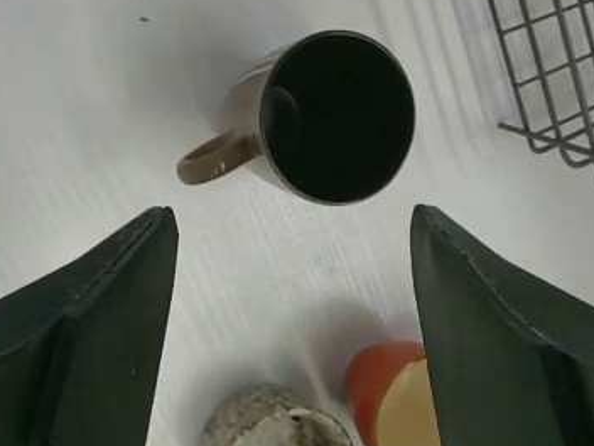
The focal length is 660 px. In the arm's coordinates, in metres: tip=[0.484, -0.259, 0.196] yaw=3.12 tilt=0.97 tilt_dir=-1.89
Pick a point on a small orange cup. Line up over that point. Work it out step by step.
Small orange cup: pixel (388, 392)
Going straight down, the gripper lands at: (151, 193)
Gap right in the picture ≈ 0.102 m
Gap up in the picture ≈ -0.094 m
Picture right, in the arm's axes = (cos(yaw), sin(yaw)) = (cos(3.12), sin(3.12)) = (-1.000, 0.022)
Picture up, in the arm's axes = (-sin(yaw), cos(yaw)) = (-0.022, -1.000)
Move = gap right × picture right + gap up × picture up = 0.102 × (-1.000, 0.022) + (-0.094) × (-0.022, -1.000) = (-0.100, 0.096) m
Goal = tip + move = (0.484, -0.259) + (-0.100, 0.096) = (0.384, -0.163) m
Length of the move = √((-0.100)² + 0.096²) = 0.139 m
Lined up before moving (within 0.02 m)? 0.139 ≥ 0.02, so no
